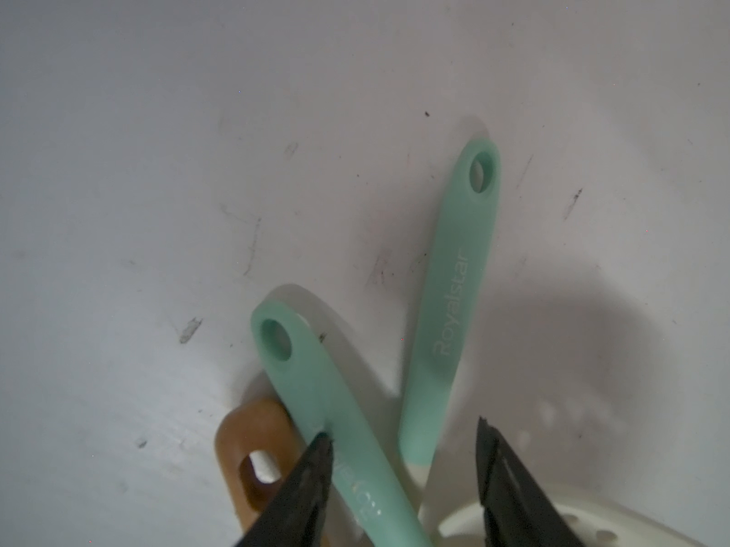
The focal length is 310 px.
Q1. Tell me whether the handle at [308, 382] is left or right of the end effector. Reply in plain English.
A1. Left, judging by the image.

Q2. If the gripper moves 2.2 cm in the direction it points, is it still short of the mint-handled skimmer at [466, 221], or not? True or false?
A2. True

Q3. The handle at [308, 382] — depth? Reply in plain English.
A3. It's about 9.8 cm away.

Q4. Left or right of the gripper: the mint-handled skimmer at [466, 221]? Reply in plain English.
A4. Right, no doubt.

Q5. If I want the jaws centered on the mint-handled skimmer at [466, 221] vertically in the wrist view, how far up or down do I go? Reply in plain English.
A5. Offset is 5.3 cm up.

